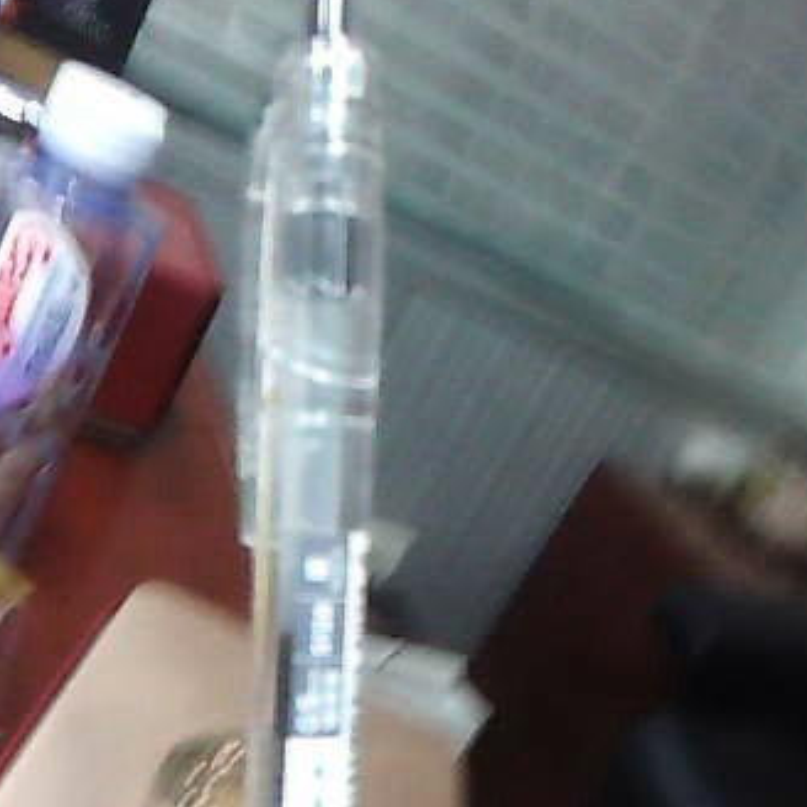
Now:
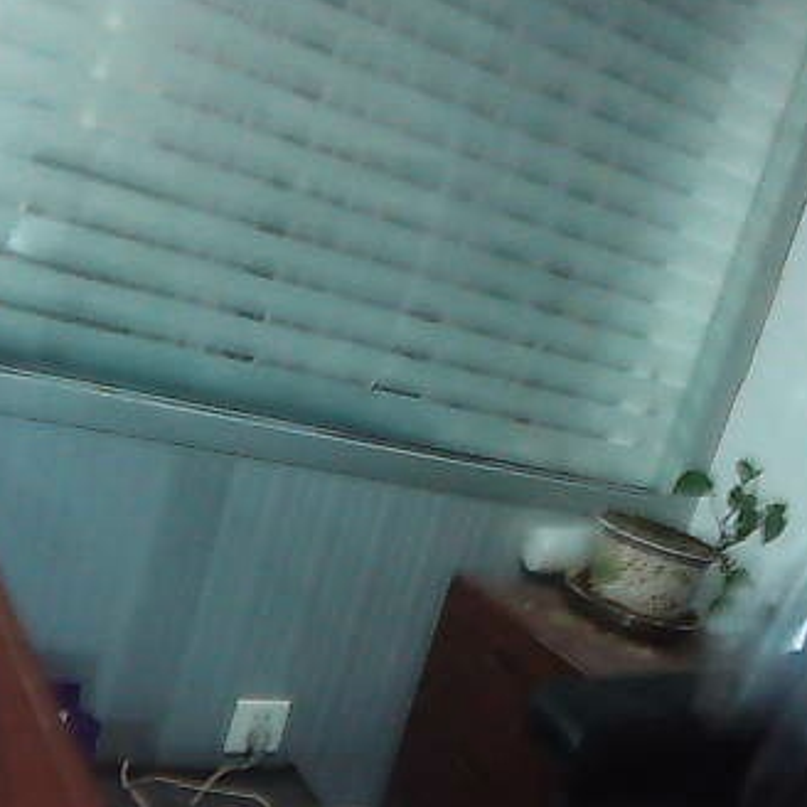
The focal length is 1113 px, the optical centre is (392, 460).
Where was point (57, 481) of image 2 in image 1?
[241, 268]
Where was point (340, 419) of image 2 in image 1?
[527, 276]
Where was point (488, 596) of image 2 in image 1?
[626, 495]
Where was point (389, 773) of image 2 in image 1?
[488, 634]
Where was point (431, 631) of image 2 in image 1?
[562, 512]
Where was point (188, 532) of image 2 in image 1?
hidden
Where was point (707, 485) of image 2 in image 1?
out of view
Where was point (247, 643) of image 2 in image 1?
[381, 476]
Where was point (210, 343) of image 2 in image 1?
[418, 165]
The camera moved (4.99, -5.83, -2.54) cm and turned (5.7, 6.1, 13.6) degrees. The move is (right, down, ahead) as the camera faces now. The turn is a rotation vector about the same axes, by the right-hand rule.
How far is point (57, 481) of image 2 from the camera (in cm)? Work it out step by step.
Match in image 1: (241, 268)
Lens distortion: small
With the camera's turn undone = (241, 268) rotated by (-5.7, -6.1, -13.6) degrees = (93, 432)
Parallax in y = 432 - 481 = -49 px
Pixels from centre = 432 - 460 = -28 px
Depth = (focal length * move down - pixels from centre * move ahead) / parallax = (1113 * (-5.83) - (-28) * (-2.54)) / (-49) = (-6488.79 - 71.12) / (-49) = -6559.91 / (-49) = 133.9 cm
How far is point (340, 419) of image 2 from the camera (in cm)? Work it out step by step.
Match in image 1: (527, 276)
Lens distortion: small
With the camera's turn undone = (527, 276) rotated by (-5.7, -6.1, -13.6) degrees = (375, 376)
Parallax in y = 376 - 419 = -43 px
Pixels from centre = 376 - 460 = -84 px
Depth = (focal length * move down - pixels from centre * move ahead) / parallax = (1113 * (-5.83) - (-84) * (-2.54)) / (-43) = (-6488.79 - 213.36) / (-43) = -6702.15 / (-43) = 155.9 cm
